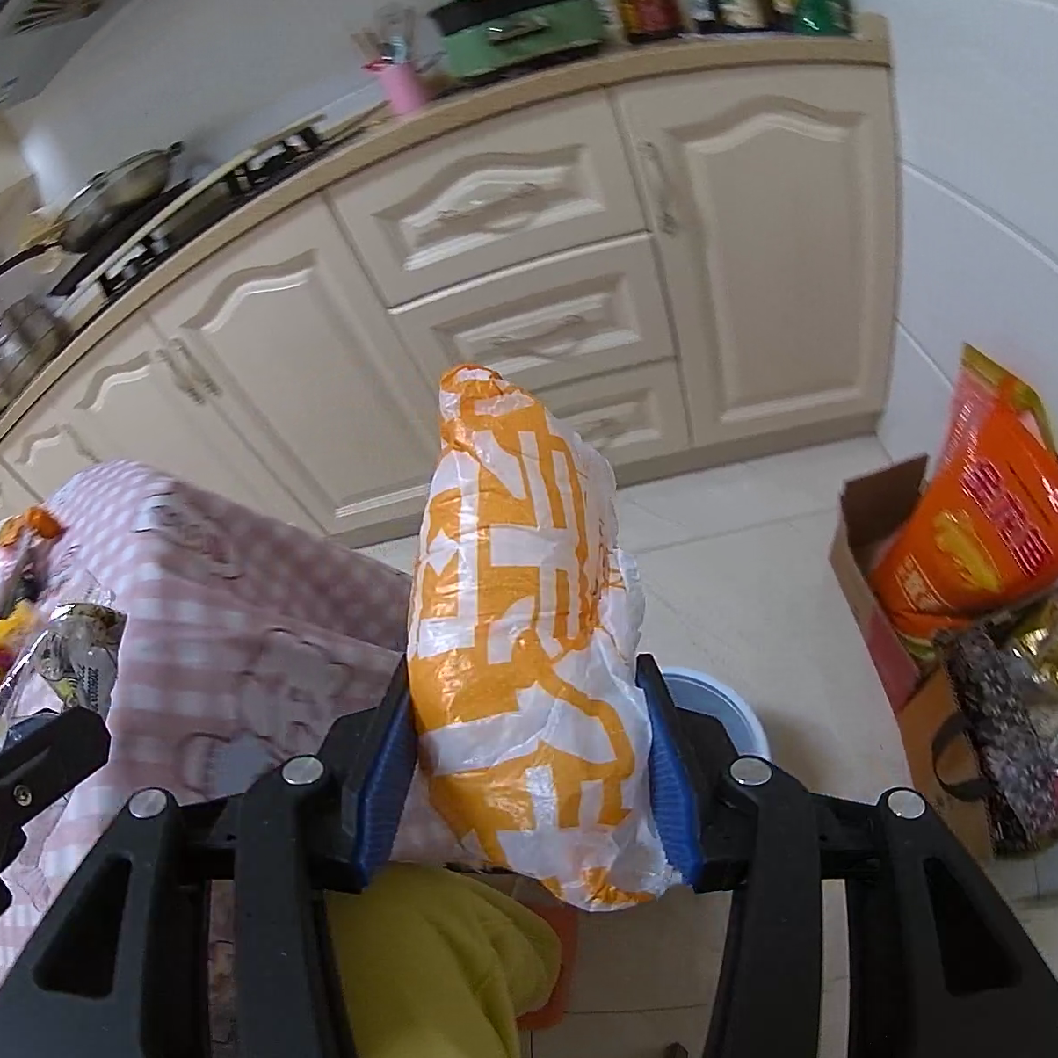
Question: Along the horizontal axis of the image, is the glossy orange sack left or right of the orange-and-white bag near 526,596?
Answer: Right

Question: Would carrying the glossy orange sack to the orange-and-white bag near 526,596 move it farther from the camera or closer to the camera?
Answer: Closer

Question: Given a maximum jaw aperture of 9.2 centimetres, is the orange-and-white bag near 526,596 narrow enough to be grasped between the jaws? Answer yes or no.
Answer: Yes

